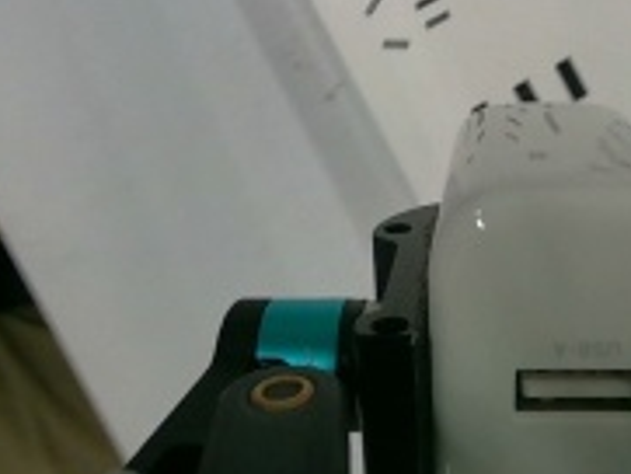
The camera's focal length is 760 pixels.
Judge whether the surface at [413, 26] lies more than 17 cm away from the camera.
[A] No
[B] Yes
Answer:
B
Of the white charger seen at [587, 395] and the surface at [430, 158], which is a longer way from the camera?
[A] the surface at [430, 158]
[B] the white charger seen at [587, 395]
Answer:
A
How far apart are the surface at [430, 158] and the white charger seen at [587, 395] in real space, point to point?
[A] 22 cm
[B] 15 cm
Answer:
B
Find the depth of the surface at [200, 287].
[A] 38 cm
[B] 27 cm
Answer:
B
Tell me if the surface at [573, 458] is beyond 14 cm from the camera.
[A] Yes
[B] No
Answer:
B
What's the distance from my viewpoint to the surface at [489, 277]?
[A] 14 cm
[B] 7 cm
Answer:
B
Give me the direct distance from the surface at [573, 458] to the surface at [200, 287].
[A] 20 cm
[B] 8 cm
[C] 5 cm
[D] 13 cm
Answer:
A
